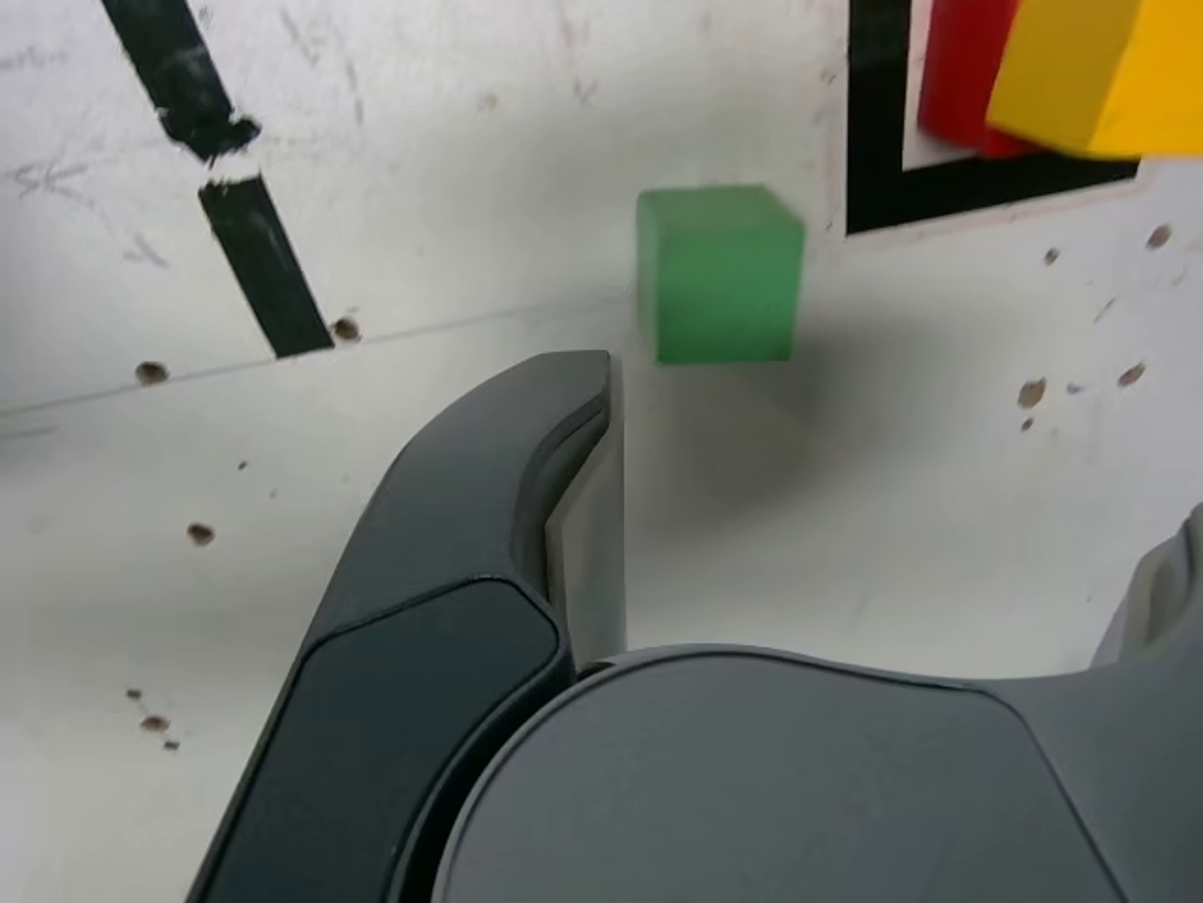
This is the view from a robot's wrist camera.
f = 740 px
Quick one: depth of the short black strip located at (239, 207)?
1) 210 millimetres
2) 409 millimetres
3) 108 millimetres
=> 1)
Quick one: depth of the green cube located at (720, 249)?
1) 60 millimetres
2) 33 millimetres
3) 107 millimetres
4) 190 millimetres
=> 4)
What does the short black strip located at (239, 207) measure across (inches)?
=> 0.7 inches.
